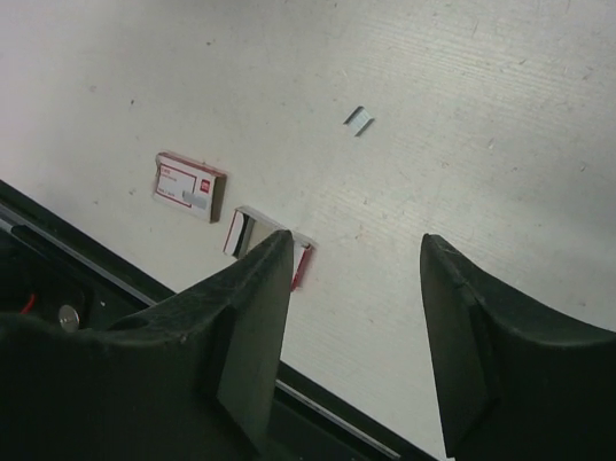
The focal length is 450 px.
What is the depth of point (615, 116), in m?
0.250
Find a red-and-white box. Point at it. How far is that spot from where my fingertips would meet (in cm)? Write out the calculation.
Where the fingertips would meet: at (355, 241), depth ≈ 14.9 cm
Red-and-white box: at (189, 186), depth ≈ 36.2 cm
Forward = object depth - fingertip depth = 36.2 - 14.9 = 21.3 cm
Right of the fingertips ≈ -13.8 cm
Down from the fingertips ≈ -1.7 cm
Total distance = √(forward² + right² + down²) = √(21.3² + (-13.8)² + (-1.7)²) = 25.4 cm
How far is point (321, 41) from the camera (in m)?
0.318
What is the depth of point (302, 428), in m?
0.354
